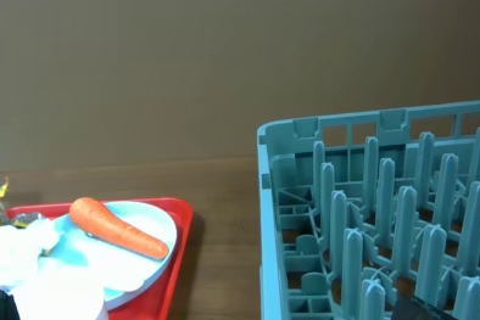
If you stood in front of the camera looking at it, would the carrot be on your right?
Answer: yes
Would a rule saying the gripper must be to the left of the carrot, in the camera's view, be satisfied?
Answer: no
